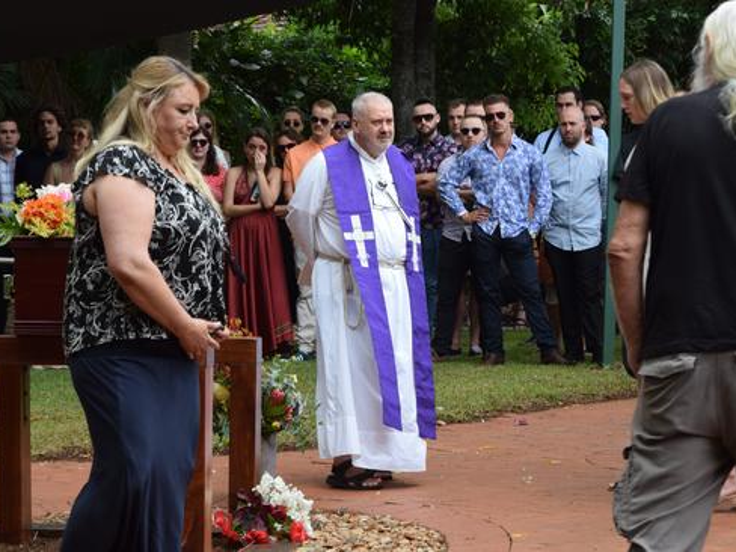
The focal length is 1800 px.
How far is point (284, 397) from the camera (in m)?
8.500
